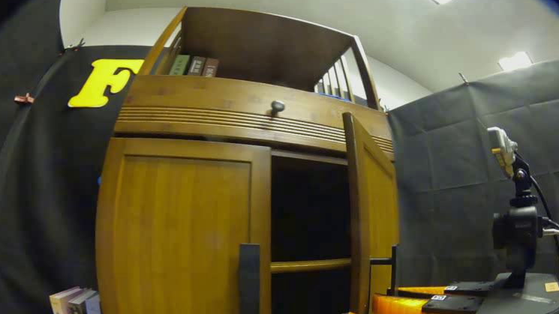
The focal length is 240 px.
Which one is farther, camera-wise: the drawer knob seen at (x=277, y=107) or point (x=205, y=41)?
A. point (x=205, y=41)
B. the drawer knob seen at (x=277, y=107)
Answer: A. point (x=205, y=41)
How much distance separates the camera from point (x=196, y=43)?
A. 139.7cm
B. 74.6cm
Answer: B. 74.6cm
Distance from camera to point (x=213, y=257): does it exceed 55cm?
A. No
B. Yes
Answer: A. No
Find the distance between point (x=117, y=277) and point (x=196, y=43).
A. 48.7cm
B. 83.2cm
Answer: B. 83.2cm
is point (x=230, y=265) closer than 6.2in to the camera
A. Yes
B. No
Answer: B. No
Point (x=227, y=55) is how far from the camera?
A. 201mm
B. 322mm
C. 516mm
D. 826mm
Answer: D. 826mm
